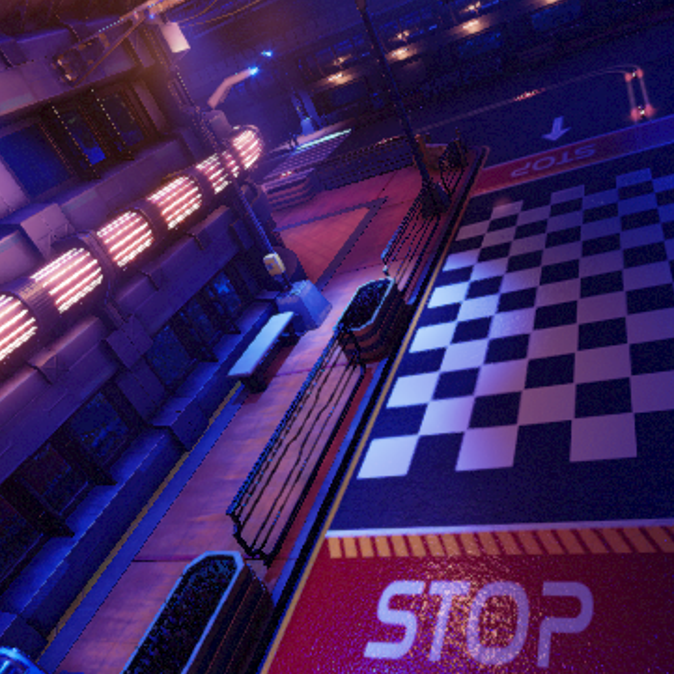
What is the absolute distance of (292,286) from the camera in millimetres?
15772

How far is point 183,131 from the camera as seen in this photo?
1468 cm

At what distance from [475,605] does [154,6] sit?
1084 centimetres

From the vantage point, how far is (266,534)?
994 cm

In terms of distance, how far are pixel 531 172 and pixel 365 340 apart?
33.9ft

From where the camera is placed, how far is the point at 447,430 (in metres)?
10.4

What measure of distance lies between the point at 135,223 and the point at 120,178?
1594mm

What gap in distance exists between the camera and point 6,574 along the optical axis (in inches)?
416

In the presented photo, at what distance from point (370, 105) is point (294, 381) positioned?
3339 cm

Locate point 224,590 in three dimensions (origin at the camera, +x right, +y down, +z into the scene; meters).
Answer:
(-1.43, 3.37, 8.27)

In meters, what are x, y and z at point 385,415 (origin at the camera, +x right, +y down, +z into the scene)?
(1.00, 1.50, 11.53)

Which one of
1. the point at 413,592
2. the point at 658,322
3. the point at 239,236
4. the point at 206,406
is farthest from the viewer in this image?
the point at 239,236

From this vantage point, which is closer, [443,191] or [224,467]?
[224,467]

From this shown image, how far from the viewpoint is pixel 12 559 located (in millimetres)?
10762

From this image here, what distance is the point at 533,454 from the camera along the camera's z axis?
29.4 ft

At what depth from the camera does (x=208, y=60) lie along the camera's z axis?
1867 inches

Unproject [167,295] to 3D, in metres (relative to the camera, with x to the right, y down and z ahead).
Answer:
(-3.60, -0.92, 13.58)

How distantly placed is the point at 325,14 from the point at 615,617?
150 ft

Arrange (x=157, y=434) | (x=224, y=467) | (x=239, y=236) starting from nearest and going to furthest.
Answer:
(x=224, y=467), (x=157, y=434), (x=239, y=236)

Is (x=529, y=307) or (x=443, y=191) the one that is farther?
(x=443, y=191)

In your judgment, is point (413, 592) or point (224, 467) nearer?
point (413, 592)

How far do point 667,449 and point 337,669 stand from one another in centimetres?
528

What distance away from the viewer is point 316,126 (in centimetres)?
4385
